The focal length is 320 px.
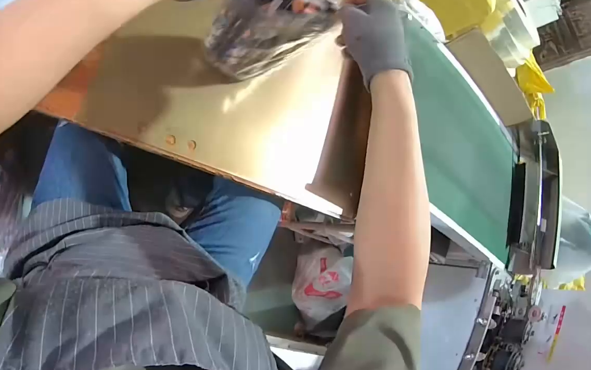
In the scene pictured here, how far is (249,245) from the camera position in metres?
0.544

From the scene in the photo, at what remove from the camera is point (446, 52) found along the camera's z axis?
703 millimetres

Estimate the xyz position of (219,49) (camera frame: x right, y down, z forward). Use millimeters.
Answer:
(-103, -200, 429)

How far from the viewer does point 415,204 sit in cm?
28.2

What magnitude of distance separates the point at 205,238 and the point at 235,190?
0.103m

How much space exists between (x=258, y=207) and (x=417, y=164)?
0.339m

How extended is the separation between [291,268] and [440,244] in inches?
22.87

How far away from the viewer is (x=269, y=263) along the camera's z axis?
1.215 meters

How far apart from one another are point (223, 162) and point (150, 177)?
1.377 ft

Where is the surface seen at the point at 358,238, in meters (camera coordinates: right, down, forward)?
(0.066, 0.053, 0.317)

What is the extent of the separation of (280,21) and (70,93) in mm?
325

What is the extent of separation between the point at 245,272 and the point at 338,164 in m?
0.256

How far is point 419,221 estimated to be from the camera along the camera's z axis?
28.5 cm

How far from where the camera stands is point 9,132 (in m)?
0.651

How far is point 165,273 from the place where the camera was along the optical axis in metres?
0.357

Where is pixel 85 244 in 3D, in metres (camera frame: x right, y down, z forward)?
(-0.267, 0.082, 0.343)

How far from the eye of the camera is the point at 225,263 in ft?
1.662

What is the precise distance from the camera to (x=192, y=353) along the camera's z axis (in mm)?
150
